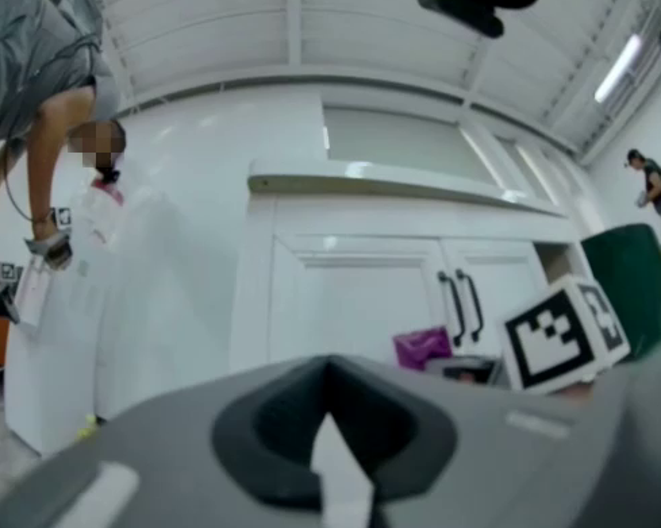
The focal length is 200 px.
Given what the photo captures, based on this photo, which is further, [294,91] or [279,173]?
[294,91]

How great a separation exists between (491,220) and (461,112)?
2.383 meters

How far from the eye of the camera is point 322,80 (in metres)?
1.568

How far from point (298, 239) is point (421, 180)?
0.855 feet

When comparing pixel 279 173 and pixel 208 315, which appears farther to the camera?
pixel 208 315

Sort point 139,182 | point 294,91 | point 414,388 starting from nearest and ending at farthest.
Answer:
point 414,388 → point 139,182 → point 294,91

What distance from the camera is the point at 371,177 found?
0.336 m

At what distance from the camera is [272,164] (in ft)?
1.045

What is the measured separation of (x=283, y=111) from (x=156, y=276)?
1.445 meters

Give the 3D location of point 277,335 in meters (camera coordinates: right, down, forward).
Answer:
(-0.067, 0.093, 0.251)

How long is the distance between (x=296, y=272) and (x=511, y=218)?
51.6 centimetres

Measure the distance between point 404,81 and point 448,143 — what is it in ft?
2.532

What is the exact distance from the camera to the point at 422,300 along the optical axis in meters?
0.297

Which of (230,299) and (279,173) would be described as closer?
(279,173)

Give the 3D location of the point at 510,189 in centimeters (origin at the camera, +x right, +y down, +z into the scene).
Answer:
(157.5, -63.2, 138.3)

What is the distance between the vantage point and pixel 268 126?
1.229 m

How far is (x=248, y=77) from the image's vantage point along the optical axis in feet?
4.566

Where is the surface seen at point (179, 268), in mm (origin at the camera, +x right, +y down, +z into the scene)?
(-661, 23, 767)

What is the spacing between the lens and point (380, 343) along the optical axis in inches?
10.47

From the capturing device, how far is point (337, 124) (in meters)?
1.554

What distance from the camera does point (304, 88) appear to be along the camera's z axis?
1.536 meters

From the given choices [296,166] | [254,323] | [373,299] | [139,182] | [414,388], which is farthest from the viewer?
[139,182]

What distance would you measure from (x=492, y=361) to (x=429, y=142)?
2.050m
